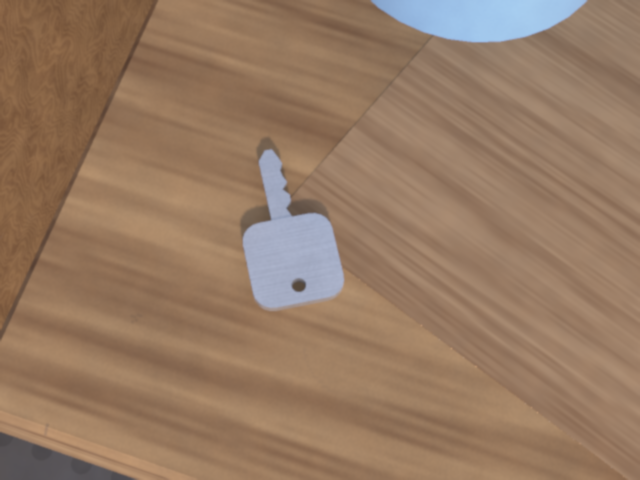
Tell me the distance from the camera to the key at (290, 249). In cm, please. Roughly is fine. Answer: 29 cm
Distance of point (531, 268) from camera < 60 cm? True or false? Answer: true
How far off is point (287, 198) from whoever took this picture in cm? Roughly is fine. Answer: 30 cm
